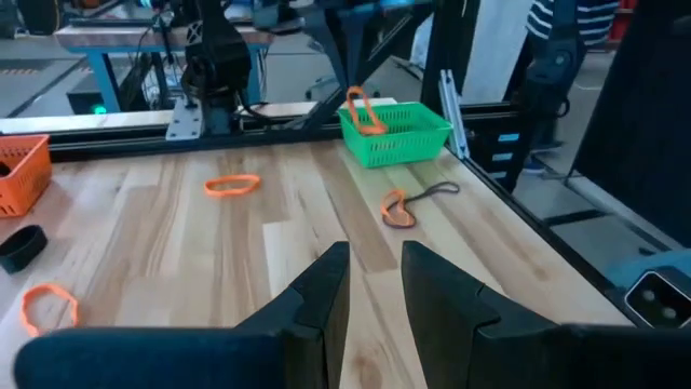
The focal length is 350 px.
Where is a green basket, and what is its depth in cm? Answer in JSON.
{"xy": [411, 144], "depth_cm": 51.9}
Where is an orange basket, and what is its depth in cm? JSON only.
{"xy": [23, 189], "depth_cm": 39.9}
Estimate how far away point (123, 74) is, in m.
1.582
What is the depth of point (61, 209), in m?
0.417
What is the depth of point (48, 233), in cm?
38.1
